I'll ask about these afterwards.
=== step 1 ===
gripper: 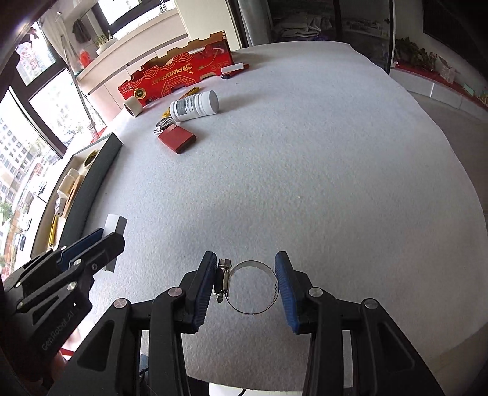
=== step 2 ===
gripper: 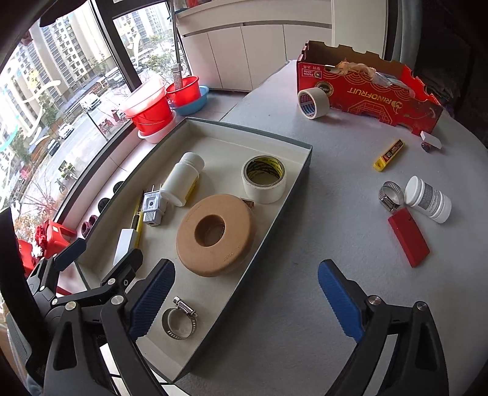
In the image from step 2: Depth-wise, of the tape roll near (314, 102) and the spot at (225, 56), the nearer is the tape roll near (314, 102).
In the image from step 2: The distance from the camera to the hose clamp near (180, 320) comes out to 15.9 cm.
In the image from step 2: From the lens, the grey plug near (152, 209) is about 20.7 cm away.
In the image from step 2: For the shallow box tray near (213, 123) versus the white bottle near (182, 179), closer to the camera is the white bottle.
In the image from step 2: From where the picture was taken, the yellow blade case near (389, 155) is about 21.0 cm away.
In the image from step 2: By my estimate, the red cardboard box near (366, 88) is 22.0 cm from the camera.
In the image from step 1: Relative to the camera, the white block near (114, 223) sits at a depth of 13.2 cm.
